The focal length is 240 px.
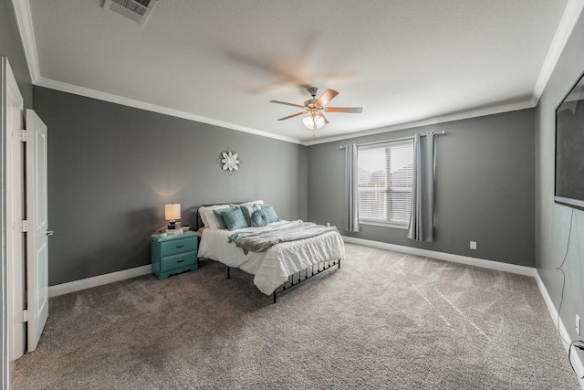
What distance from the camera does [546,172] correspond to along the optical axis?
2.78 meters

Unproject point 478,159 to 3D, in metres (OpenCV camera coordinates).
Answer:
(3.09, -0.59, 3.99)

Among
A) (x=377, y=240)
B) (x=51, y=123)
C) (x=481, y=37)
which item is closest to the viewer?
(x=481, y=37)

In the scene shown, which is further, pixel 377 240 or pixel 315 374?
pixel 377 240

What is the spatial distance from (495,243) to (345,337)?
330 cm

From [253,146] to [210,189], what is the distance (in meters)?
1.37

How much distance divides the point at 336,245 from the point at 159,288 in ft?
8.30

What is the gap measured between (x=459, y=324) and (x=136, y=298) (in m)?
3.55

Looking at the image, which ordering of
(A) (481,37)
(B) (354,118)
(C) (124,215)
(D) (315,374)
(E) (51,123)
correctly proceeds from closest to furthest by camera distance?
(D) (315,374), (A) (481,37), (E) (51,123), (C) (124,215), (B) (354,118)

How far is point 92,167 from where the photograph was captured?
3.24m

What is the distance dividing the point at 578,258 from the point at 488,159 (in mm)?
2644

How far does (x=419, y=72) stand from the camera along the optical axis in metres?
2.67

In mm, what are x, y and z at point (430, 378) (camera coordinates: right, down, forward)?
(964, 1279, 1683)

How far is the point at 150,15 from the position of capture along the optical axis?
1.81 metres

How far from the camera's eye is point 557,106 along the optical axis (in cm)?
207

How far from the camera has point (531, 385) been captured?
1625 millimetres

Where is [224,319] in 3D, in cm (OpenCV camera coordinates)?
(-69, 126, 244)

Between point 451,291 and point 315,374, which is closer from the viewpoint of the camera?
point 315,374

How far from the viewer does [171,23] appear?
6.26 feet

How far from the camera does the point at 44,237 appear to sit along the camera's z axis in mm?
2352

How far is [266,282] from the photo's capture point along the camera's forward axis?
107 inches

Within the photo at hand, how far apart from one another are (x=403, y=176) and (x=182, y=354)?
4.59 m

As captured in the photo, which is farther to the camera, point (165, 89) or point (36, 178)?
point (165, 89)
